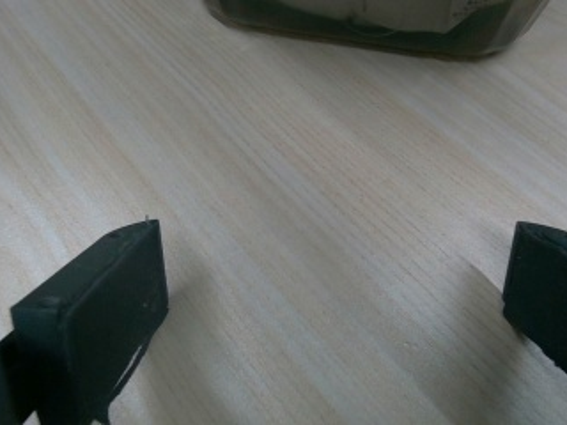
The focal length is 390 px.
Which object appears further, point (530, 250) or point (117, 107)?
point (117, 107)

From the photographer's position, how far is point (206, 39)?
0.15 meters

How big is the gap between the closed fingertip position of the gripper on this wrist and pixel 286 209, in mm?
15

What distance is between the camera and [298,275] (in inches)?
4.11

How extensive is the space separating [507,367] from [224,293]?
7.3 cm

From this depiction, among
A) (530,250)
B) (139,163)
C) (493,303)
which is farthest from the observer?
(139,163)

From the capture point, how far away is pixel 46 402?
0.06 meters

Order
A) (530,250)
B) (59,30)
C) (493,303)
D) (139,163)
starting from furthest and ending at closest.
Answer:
(59,30) > (139,163) > (493,303) > (530,250)

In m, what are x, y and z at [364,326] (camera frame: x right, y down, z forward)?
(0.021, 0.029, 0.097)

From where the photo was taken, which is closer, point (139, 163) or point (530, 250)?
point (530, 250)

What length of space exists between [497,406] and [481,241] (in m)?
0.04

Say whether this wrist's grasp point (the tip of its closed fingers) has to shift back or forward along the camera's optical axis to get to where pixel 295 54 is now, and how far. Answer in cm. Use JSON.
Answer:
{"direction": "forward", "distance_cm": 3.2}

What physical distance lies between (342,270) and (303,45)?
0.294 feet

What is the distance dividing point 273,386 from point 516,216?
83 mm

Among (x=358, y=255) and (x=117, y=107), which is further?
(x=117, y=107)

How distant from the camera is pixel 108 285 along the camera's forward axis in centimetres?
6.5

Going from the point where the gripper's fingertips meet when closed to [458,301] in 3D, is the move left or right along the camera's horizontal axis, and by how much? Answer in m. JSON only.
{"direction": "right", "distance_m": 0.032}

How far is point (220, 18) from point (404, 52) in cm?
7.3

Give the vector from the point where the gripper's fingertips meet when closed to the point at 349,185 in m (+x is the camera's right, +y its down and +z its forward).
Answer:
(0.006, -0.015, 0.005)

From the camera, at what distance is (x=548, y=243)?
0.07 m

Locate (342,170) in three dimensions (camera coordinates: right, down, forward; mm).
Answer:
(19, -13, 119)

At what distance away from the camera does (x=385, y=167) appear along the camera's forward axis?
0.391ft

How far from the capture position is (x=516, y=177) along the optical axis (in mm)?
115

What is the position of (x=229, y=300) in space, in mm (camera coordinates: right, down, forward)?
(-14, 23, 102)

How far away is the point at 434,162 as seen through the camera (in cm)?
11.9

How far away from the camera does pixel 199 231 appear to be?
0.366 ft
